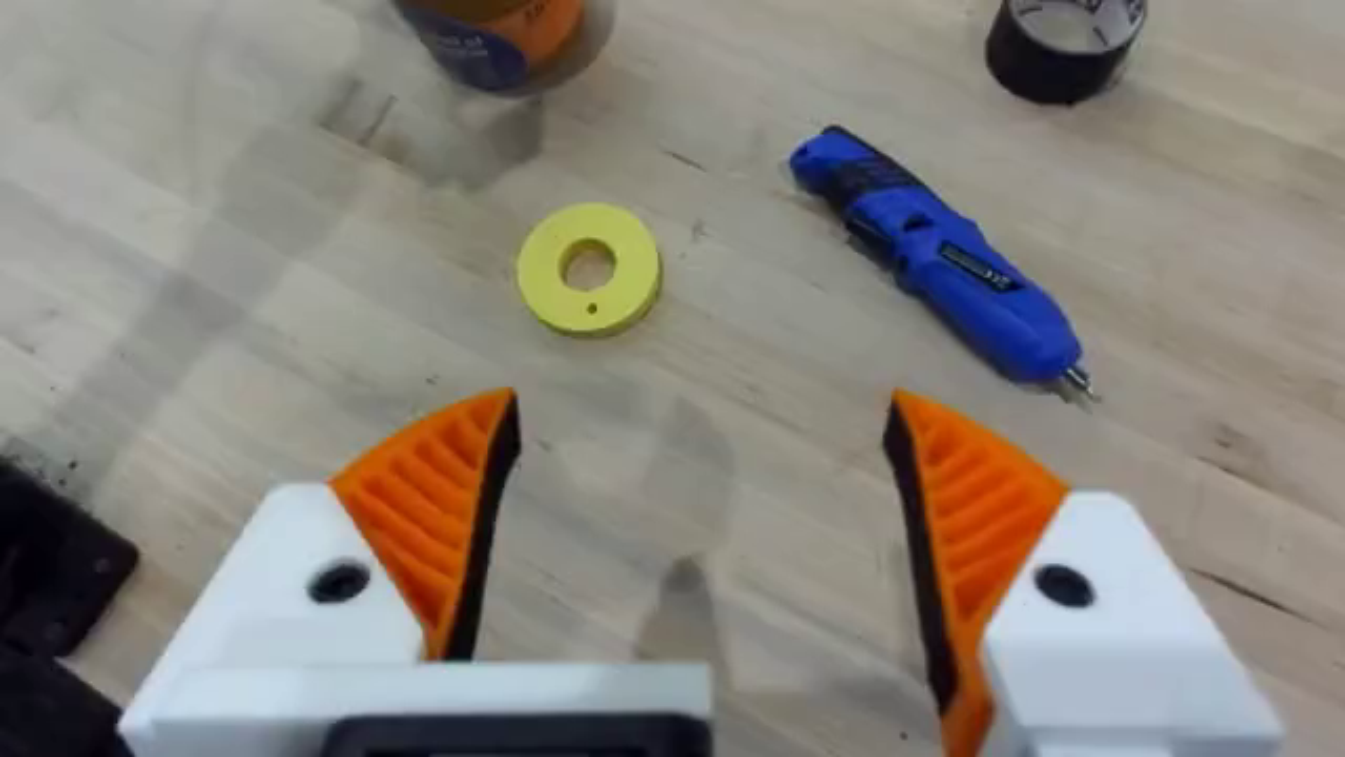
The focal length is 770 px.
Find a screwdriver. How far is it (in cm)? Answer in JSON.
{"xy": [913, 232], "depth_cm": 44.3}
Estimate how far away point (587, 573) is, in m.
0.44
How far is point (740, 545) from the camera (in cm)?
43.5
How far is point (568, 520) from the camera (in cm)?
44.6
